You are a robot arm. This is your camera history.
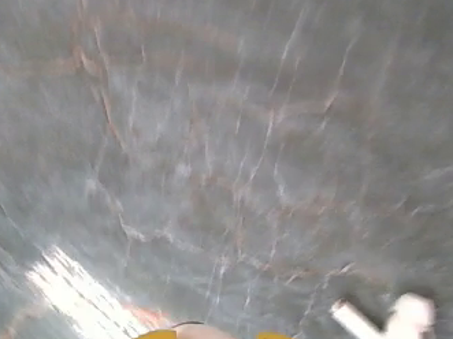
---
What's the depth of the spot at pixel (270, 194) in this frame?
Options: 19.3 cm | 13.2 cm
19.3 cm
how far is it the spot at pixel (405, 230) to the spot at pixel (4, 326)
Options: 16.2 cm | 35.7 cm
16.2 cm
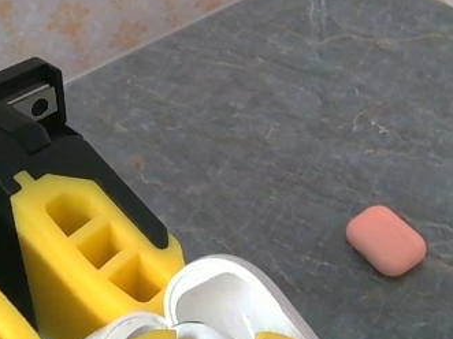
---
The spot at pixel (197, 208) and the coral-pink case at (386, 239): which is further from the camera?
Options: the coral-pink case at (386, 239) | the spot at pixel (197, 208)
the spot at pixel (197, 208)
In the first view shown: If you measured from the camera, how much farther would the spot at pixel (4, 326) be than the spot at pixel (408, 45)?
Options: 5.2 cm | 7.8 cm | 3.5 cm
3.5 cm
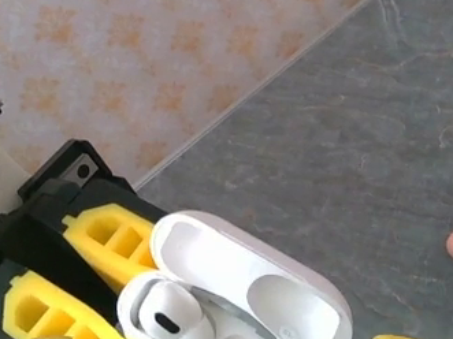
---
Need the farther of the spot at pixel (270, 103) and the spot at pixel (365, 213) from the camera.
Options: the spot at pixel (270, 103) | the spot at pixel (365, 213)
the spot at pixel (270, 103)
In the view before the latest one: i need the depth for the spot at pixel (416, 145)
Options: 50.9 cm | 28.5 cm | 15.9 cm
50.9 cm
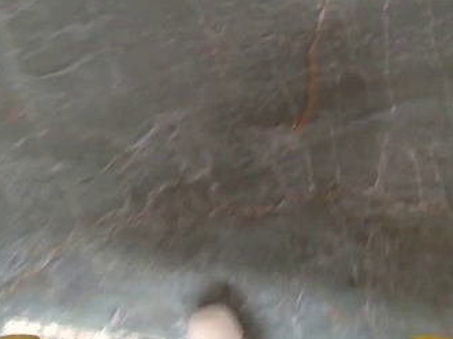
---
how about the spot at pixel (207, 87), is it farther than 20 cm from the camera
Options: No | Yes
No
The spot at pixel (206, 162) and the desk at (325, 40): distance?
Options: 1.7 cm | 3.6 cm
3.6 cm
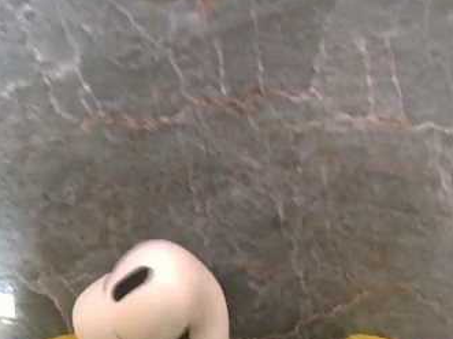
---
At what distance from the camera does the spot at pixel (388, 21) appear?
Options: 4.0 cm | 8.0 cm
8.0 cm
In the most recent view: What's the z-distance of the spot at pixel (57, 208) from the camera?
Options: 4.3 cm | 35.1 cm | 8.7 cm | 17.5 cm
8.7 cm
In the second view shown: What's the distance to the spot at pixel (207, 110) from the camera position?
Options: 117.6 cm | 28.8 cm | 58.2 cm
58.2 cm
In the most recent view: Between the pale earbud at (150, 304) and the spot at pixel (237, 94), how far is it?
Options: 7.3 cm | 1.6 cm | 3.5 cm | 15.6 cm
3.5 cm
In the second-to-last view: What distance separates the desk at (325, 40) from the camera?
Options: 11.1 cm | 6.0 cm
11.1 cm
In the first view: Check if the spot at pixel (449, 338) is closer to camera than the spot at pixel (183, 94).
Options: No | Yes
Yes
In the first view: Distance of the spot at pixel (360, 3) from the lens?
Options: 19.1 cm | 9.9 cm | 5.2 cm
19.1 cm
